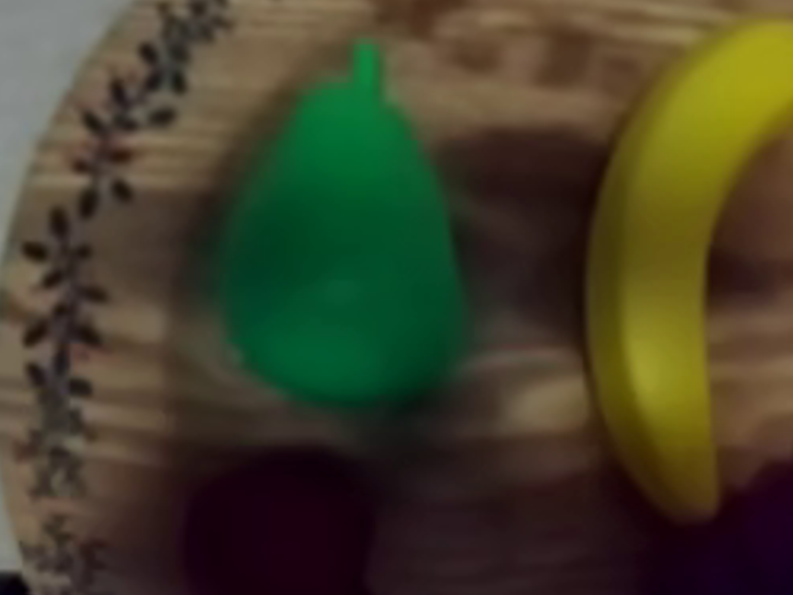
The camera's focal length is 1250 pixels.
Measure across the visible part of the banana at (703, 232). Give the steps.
Real size ≈ 12.3 cm
Edges: (614, 452), (789, 21)
Apparent size = √((789 - 614)² + (452 - 21)²) = 465 px
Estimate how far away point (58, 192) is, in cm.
31.9
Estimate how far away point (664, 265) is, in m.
0.30
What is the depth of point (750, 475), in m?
0.33
